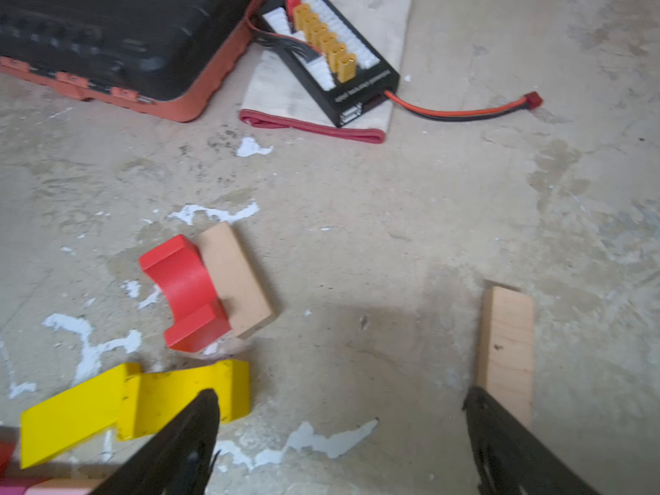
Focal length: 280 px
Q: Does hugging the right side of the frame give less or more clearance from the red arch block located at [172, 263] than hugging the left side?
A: more
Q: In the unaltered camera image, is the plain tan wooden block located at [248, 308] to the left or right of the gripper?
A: left
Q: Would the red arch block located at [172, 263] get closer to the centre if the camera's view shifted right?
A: no
